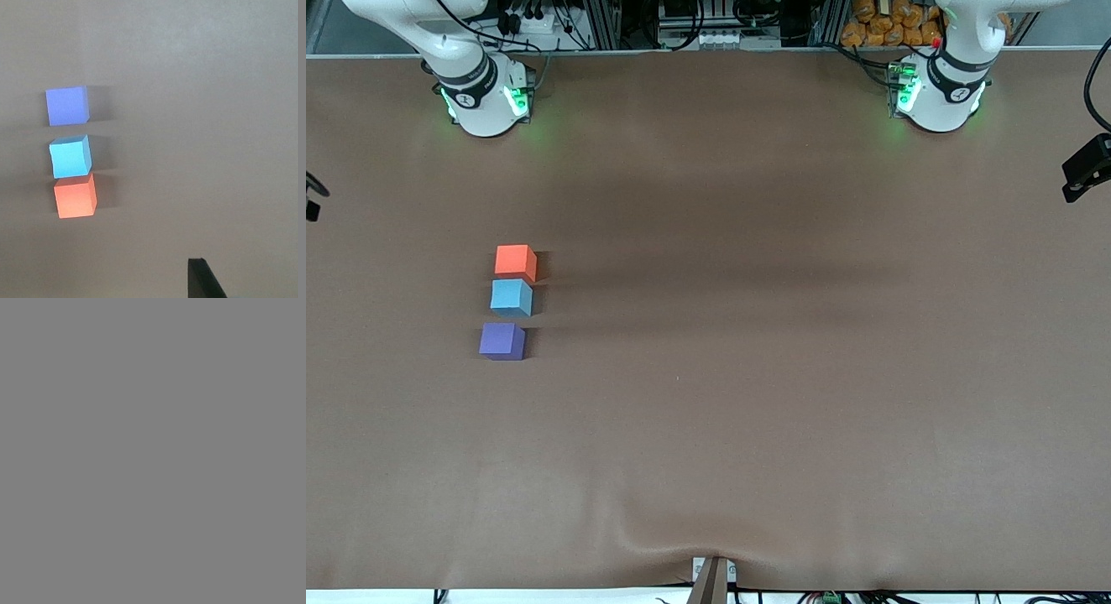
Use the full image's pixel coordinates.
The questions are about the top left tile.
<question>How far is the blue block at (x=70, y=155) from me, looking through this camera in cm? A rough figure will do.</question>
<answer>57 cm</answer>
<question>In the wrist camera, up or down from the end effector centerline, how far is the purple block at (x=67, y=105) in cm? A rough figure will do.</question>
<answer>up 7 cm</answer>
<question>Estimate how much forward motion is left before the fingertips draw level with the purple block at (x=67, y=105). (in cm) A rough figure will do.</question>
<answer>40 cm</answer>
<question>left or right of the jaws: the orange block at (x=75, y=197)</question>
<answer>left</answer>
